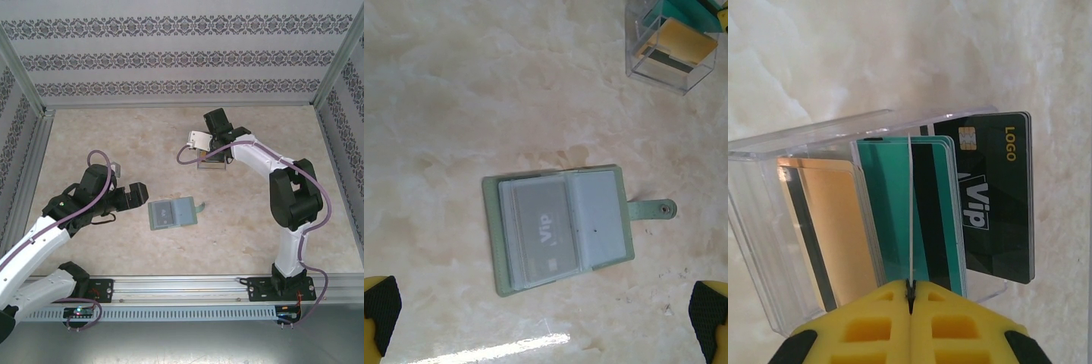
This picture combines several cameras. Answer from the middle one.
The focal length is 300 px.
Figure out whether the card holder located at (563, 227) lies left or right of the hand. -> Right
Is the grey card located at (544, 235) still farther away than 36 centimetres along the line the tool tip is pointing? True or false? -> False
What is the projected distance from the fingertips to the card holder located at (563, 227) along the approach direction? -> 170 millimetres
